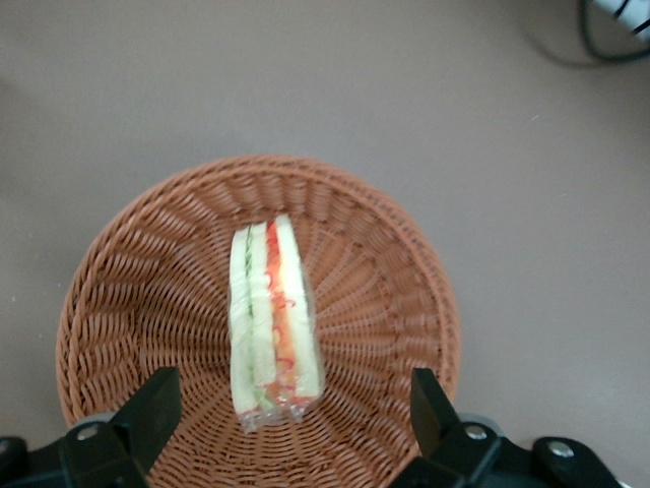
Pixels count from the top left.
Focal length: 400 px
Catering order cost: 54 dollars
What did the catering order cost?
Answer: The catering order cost 54 dollars.
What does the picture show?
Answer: A wrapped sandwich lies in a round brown wicker basket on a plain grey surface, with two black gripper fingers at the bottom edge.
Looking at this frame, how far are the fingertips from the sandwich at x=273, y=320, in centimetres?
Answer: 7.9cm
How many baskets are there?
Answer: One basket.
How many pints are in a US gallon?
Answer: There are 8 pints in a US gallon.
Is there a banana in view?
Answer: No, there is no banana in view.
